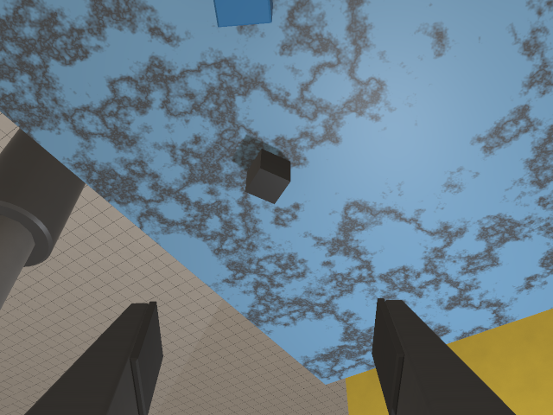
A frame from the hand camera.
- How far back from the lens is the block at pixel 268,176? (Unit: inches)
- around 16.2 in
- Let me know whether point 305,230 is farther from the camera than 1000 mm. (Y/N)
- N
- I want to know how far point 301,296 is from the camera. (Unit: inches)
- around 21.9 in
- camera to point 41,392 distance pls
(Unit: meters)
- around 2.225 m
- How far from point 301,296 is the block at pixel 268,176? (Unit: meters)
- around 0.194 m
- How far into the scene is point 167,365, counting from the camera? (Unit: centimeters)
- around 205.8 cm
